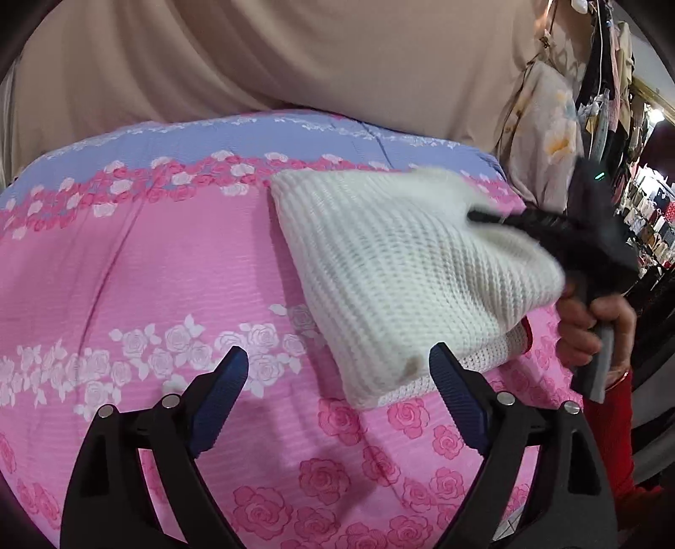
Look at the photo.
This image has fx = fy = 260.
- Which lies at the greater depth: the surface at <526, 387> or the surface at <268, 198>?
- the surface at <268, 198>
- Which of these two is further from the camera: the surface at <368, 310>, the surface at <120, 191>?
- the surface at <120, 191>
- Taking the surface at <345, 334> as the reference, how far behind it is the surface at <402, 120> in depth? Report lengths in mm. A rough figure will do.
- ~455 mm
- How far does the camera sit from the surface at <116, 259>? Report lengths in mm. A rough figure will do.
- ~189 mm
